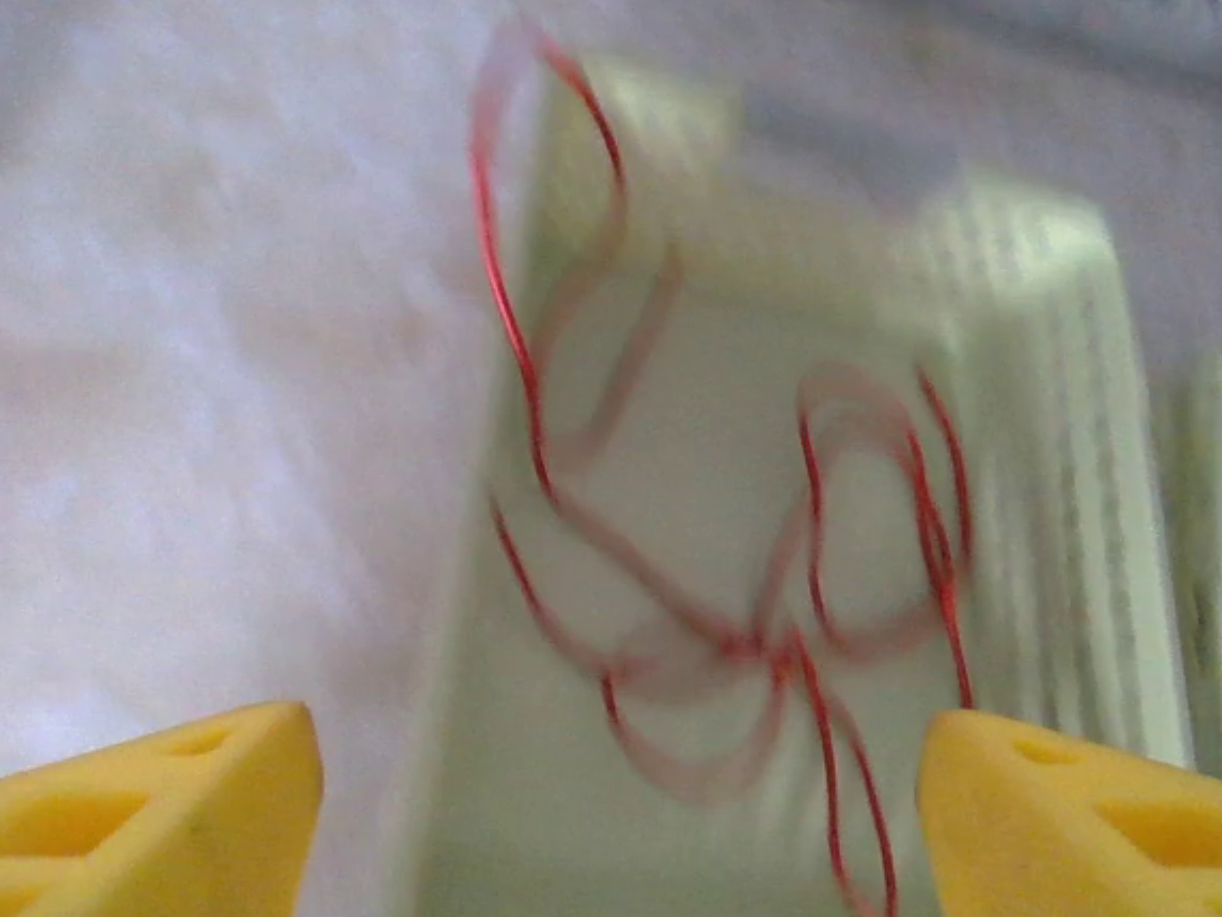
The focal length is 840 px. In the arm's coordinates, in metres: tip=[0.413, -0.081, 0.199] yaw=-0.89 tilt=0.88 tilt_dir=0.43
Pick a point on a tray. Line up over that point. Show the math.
Tray: at (975, 276)
Where the gripper would land: (440, 772)
Offset right in the picture ~ 0.184 m
Offset up in the picture ~ 0.181 m
Picture right, in the arm's axes = (cos(yaw), sin(yaw)) = (cos(-0.89), sin(-0.89)) = (0.629, -0.777)
Picture up, in the arm's axes = (-sin(yaw), cos(yaw)) = (0.777, 0.629)
Move = offset right * picture right + offset up * picture up = 0.184 * (0.629, -0.777) + 0.181 * (0.777, 0.629) = (0.256, -0.029) m
Goal = tip + move = (0.413, -0.081) + (0.256, -0.029) = (0.669, -0.110) m
Length of the move = sqrt(0.256**2 + (-0.029)**2) = 0.258 m
Already lined up (within 0.02 m)? 0.258 >= 0.02, so no
